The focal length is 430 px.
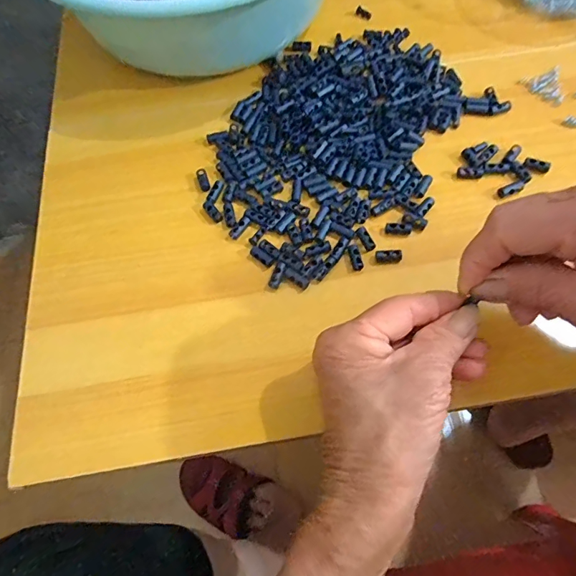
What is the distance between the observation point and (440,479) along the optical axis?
674 mm

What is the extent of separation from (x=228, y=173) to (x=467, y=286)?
0.206 m

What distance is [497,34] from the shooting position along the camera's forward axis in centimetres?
40.0

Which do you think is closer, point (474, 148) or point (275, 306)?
point (275, 306)

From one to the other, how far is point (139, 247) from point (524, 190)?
29.5 cm

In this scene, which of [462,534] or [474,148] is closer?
[474,148]

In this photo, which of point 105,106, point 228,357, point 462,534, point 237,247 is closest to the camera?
point 228,357

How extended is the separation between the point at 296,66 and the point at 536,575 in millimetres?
578

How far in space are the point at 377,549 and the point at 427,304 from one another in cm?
11.9

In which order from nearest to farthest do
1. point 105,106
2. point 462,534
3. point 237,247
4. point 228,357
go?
point 228,357 < point 237,247 < point 105,106 < point 462,534

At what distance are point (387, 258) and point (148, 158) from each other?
0.214m

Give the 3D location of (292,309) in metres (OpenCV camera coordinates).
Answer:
(0.003, 0.015, 0.295)

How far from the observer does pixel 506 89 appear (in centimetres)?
36.8

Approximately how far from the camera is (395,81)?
1.207 ft

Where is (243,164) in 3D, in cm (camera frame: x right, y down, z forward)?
(-3.6, -9.9, 34.1)

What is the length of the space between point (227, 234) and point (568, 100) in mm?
309

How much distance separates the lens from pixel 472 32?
0.404 metres

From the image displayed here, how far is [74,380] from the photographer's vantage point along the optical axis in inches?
10.94

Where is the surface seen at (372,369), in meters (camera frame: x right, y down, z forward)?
(0.041, 0.039, 0.205)

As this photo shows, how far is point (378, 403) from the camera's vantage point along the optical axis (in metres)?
0.194

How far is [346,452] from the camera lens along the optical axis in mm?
193

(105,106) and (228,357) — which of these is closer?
(228,357)

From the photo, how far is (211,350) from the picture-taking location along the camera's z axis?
0.936 feet
